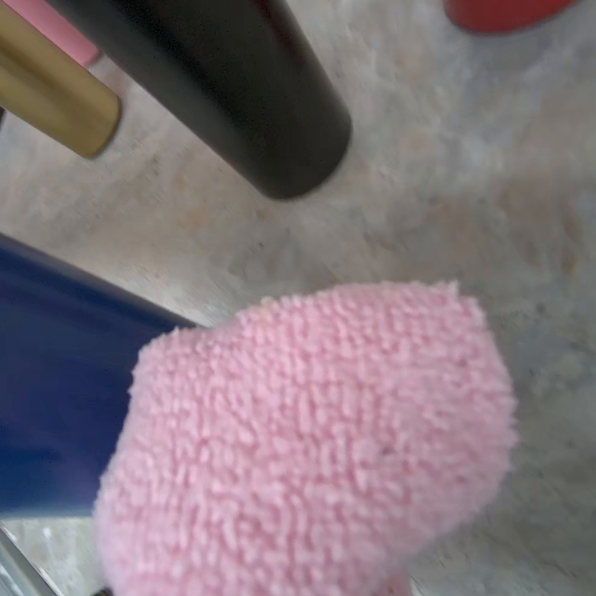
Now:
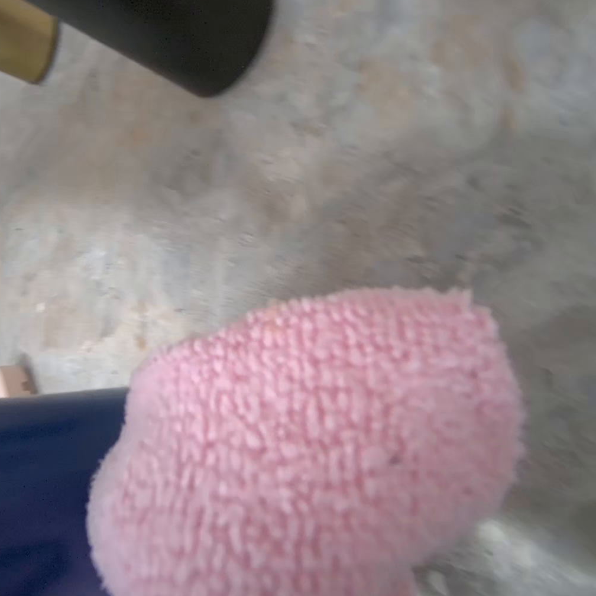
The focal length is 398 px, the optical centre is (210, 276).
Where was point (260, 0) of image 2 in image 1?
[340, 132]
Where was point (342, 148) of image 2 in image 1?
[414, 263]
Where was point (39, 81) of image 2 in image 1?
[93, 156]
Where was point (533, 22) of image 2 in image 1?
[585, 192]
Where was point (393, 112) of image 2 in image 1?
[464, 241]
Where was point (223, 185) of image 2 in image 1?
[290, 278]
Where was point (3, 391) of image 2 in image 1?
hidden
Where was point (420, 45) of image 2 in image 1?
[487, 192]
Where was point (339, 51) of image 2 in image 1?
[411, 184]
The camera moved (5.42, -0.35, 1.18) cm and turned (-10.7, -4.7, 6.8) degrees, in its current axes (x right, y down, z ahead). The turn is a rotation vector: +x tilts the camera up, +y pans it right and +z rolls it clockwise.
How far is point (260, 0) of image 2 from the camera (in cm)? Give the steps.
Same point in image 1: (340, 132)
Lens distortion: small, but non-square pixels can throw off triangulation
Depth by eye: about 18.1 cm
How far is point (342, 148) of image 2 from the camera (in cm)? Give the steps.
Same point in image 1: (414, 263)
Lens distortion: small, but non-square pixels can throw off triangulation
Depth by eye: about 16.1 cm
